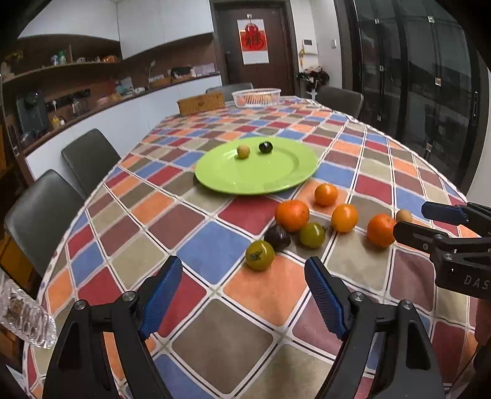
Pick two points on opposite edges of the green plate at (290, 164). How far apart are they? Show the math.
Physical size ≈ 21.4 cm
Edge pixels: (195, 169), (317, 162)
Size in pixels = sqrt((317 - 195)^2 + (169 - 162)^2) = 122 px
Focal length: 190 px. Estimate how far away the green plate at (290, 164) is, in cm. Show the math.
Distance = focal length * physical size / size in pixels = 190 * 21.4 / 122 = 33.3 cm
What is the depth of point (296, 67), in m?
1.80
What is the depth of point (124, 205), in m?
0.31
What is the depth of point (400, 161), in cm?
32.5
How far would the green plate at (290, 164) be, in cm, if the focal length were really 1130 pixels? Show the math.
Distance = focal length * physical size / size in pixels = 1130 * 21.4 / 122 = 198.2 cm
